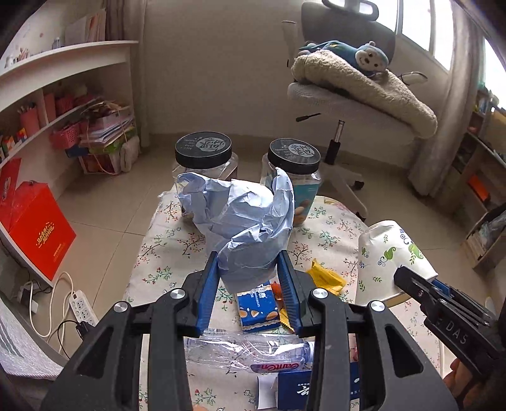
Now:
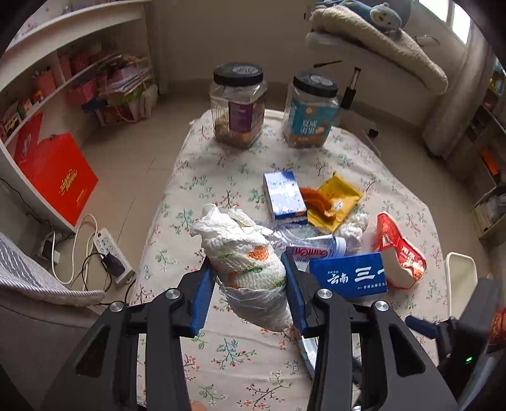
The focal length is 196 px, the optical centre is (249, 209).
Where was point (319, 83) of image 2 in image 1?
[298, 155]
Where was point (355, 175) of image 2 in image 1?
[339, 255]
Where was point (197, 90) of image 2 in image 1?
hidden
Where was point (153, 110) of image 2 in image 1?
[134, 164]
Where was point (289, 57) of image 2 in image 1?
[272, 109]
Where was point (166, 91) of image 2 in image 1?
[147, 143]
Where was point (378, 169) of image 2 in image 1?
hidden
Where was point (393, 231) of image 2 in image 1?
hidden
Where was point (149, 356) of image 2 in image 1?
on the gripper
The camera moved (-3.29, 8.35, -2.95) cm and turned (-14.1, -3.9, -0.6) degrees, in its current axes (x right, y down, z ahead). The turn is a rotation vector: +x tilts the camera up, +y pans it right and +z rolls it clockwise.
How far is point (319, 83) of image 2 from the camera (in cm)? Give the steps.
Match in image 1: (298, 155)
Lens distortion: too large to triangulate
Depth ≈ 30.3 cm
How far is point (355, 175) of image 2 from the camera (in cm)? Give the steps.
Match in image 1: (339, 255)
Lens distortion: too large to triangulate
Depth ≈ 38.0 cm
